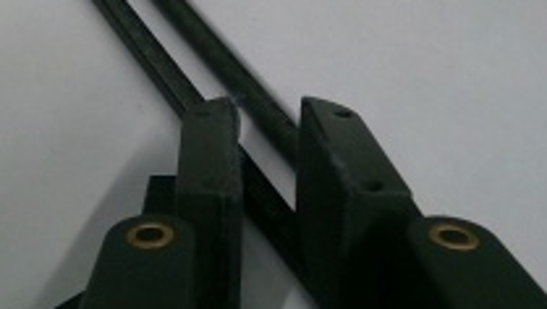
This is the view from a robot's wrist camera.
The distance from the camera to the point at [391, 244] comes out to 0.073 meters.
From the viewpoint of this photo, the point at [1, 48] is 0.117 meters away.
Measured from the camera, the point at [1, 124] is 0.110 meters away.
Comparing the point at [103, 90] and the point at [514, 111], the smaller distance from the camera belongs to the point at [103, 90].
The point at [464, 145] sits 0.135 meters from the camera.
